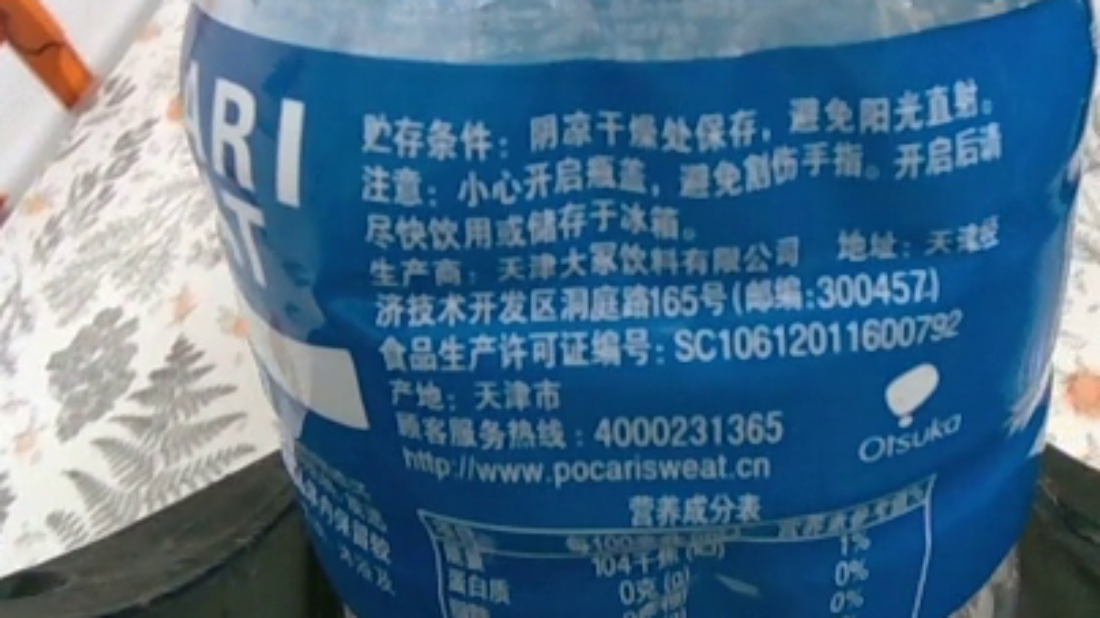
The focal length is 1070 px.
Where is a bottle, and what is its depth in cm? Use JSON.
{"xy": [641, 61], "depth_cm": 5.1}
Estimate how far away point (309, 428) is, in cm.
6.5
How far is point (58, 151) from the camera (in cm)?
65.4
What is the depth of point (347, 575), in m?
0.074
